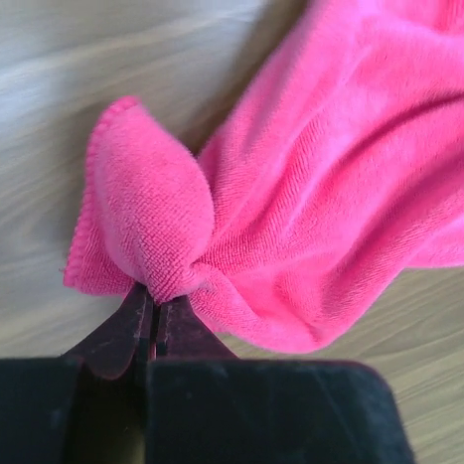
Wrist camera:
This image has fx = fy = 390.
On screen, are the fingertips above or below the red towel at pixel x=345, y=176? below
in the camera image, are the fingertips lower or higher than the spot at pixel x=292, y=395 higher
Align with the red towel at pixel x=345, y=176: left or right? right
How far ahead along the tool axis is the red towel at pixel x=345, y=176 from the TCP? 4.4 cm
